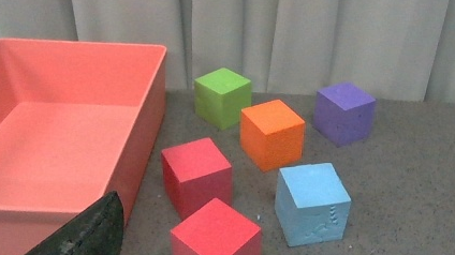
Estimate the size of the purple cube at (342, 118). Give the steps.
Real span ≈ 9.3 cm
Opposite edges: (340, 145), (347, 83)
Span in pixels = sqrt((347 - 340)^2 + (145 - 83)^2) = 62 px
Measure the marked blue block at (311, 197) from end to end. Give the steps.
Real span ≈ 8.2 cm
Opposite edges: (307, 165), (318, 241)
Span in pixels = sqrt((318 - 307)^2 + (241 - 165)^2) = 77 px
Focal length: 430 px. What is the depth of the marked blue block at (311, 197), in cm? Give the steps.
Depth = focal length * real span / span in pixels = 430 * 8.2 / 77 = 45.8 cm
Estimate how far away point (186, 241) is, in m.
0.38
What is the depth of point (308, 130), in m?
0.64
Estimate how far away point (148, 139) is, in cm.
53.8
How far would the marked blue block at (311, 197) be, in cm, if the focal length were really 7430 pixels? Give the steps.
Depth = focal length * real span / span in pixels = 7430 * 8.2 / 77 = 791.2 cm
